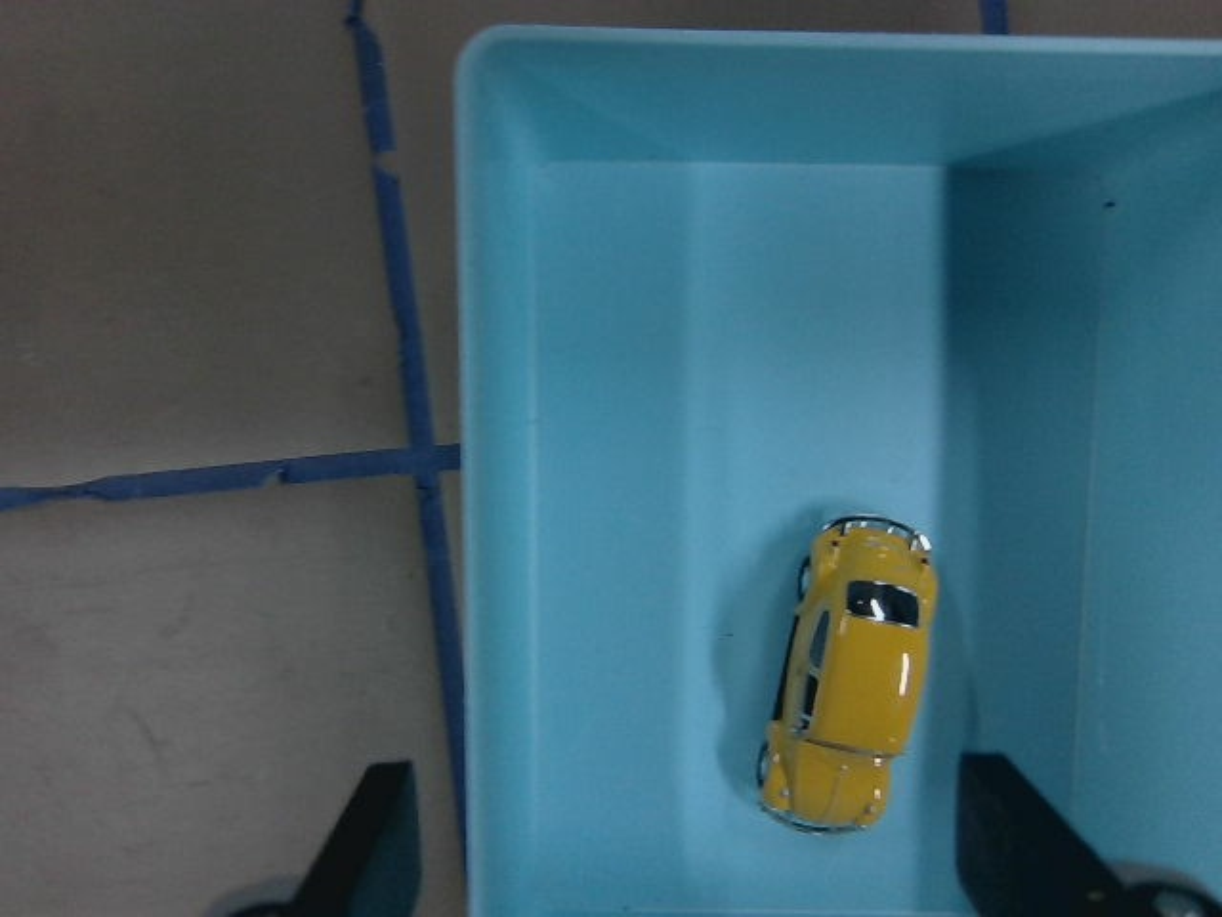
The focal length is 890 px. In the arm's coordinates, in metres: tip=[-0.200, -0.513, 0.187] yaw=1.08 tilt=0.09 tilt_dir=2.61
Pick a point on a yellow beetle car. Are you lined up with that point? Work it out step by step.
Yellow beetle car: at (850, 686)
Spot straight below the gripper: (645, 595)
Gap right in the picture ≈ 0.071 m
Gap up in the picture ≈ -0.028 m
Picture right, in the arm's axes = (cos(yaw), sin(yaw)) = (cos(1.08), sin(1.08)) = (0.471, 0.882)
Picture up, in the arm's axes = (-sin(yaw), cos(yaw)) = (-0.882, 0.471)
Move = gap right * picture right + gap up * picture up = 0.071 * (0.471, 0.882) + (-0.028) * (-0.882, 0.471) = (0.058, 0.049) m
New position = tip + move = (-0.200, -0.513) + (0.058, 0.049) = (-0.142, -0.464) m
Distance to move = sqrt(0.058^2 + 0.049^2) = 0.076 m
Lined up (within 0.02 m)? 0.076 >= 0.02, so no
